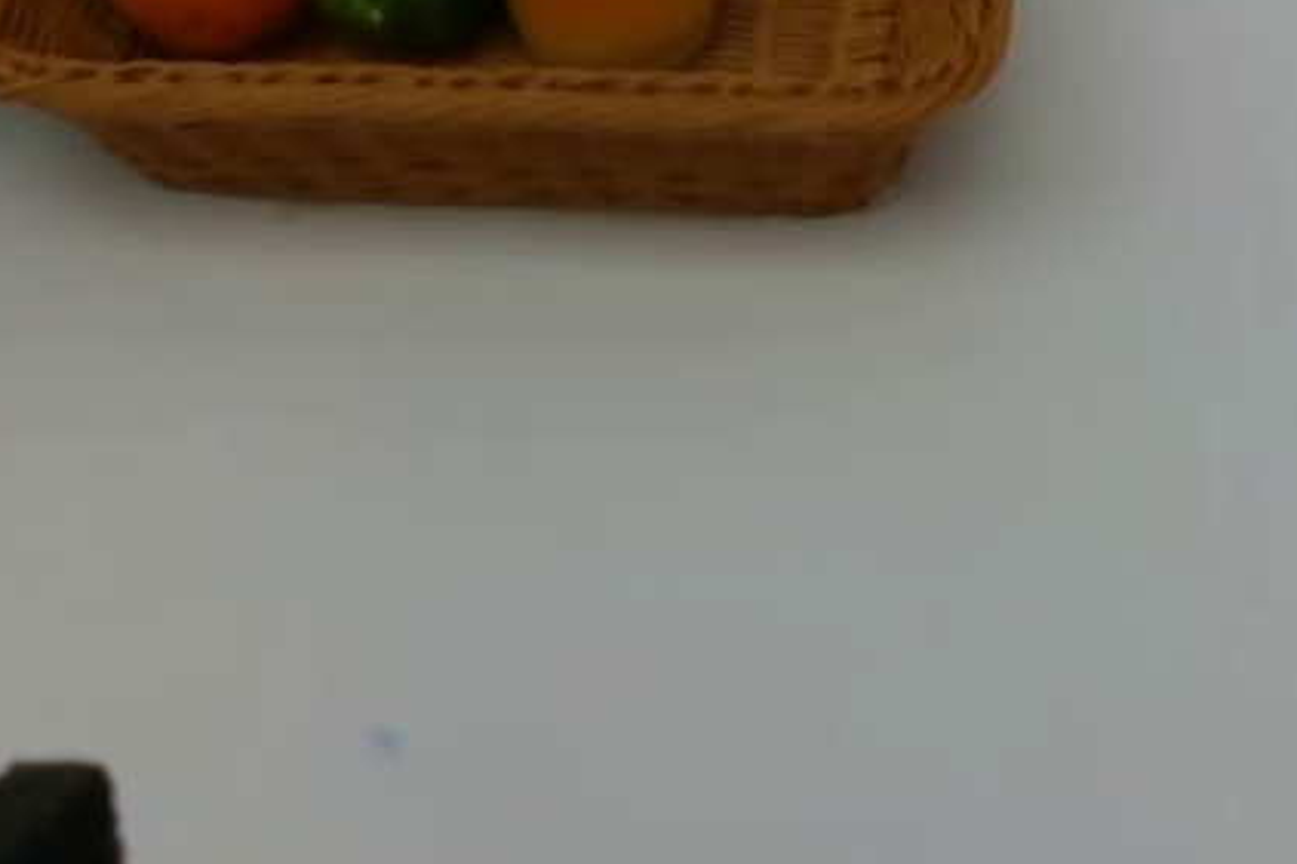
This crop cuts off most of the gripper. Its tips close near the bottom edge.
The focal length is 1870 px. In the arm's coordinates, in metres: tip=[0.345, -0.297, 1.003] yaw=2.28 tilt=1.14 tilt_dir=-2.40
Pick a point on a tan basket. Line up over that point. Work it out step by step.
Tan basket: pixel (542, 155)
Where the gripper would land: below the image
Error right in the image ≈ -0.064 m
Error up in the image ≈ 0.337 m
Image right, in the arm's axes = (cos(yaw), sin(yaw)) = (cos(2.28), sin(2.28)) = (-0.651, 0.759)
Image up, in the arm's axes = (-sin(yaw), cos(yaw)) = (-0.759, -0.651)
Move = error right · image right + error up · image up = -0.064 · (-0.651, 0.759) + 0.337 · (-0.759, -0.651) = (-0.214, -0.268) m
Goal = tip + move = (0.345, -0.297) + (-0.214, -0.268) = (0.131, -0.565) m
Distance to move = √((-0.214)² + (-0.268)²) = 0.343 m
Lined up to begin with (within 0.02 m)? 0.343 ≥ 0.02, so no
